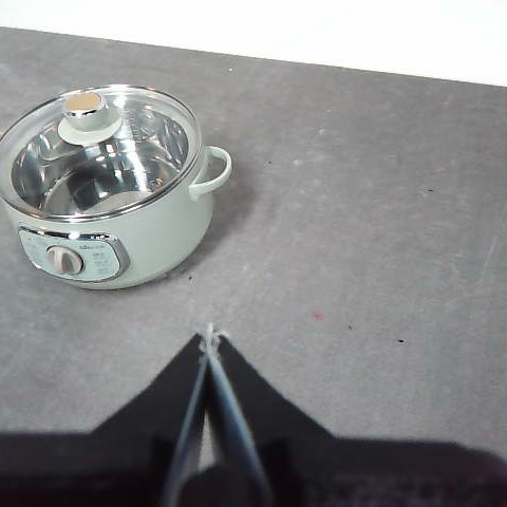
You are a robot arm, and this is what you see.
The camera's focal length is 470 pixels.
true width of the knob at x=68, y=263	1.4 in
the pot at x=105, y=182 depth (from camera)	24.9 in
